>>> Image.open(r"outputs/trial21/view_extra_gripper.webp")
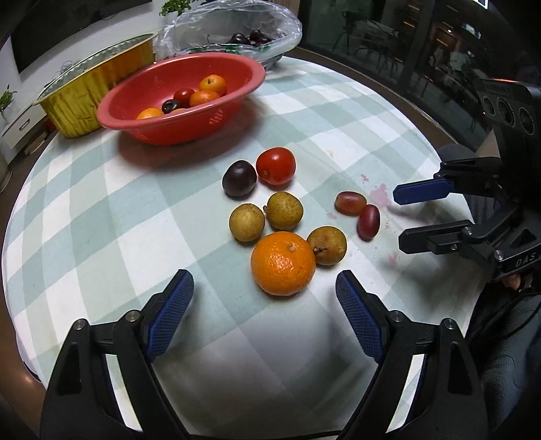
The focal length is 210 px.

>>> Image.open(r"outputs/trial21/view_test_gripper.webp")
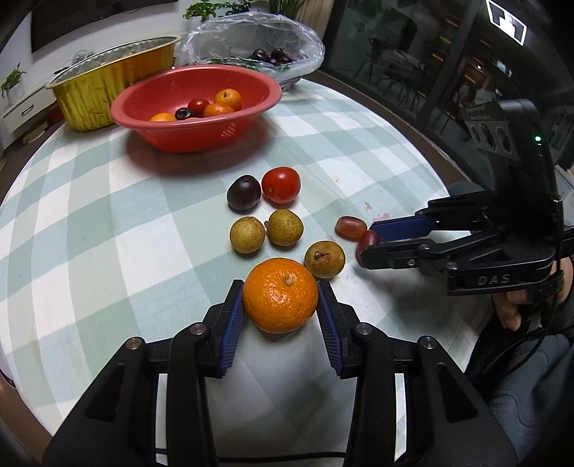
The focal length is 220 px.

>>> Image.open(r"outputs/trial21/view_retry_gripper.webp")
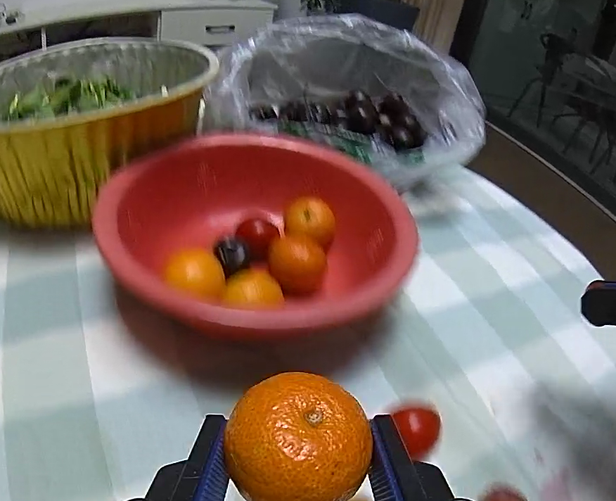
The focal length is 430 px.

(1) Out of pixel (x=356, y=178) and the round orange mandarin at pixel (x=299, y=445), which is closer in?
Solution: The round orange mandarin at pixel (x=299, y=445).
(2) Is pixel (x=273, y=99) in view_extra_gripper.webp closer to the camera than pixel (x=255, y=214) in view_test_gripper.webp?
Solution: No.
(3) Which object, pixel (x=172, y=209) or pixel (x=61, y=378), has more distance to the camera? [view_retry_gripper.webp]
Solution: Pixel (x=172, y=209).
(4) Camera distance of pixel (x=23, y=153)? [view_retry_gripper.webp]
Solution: About 241 mm.
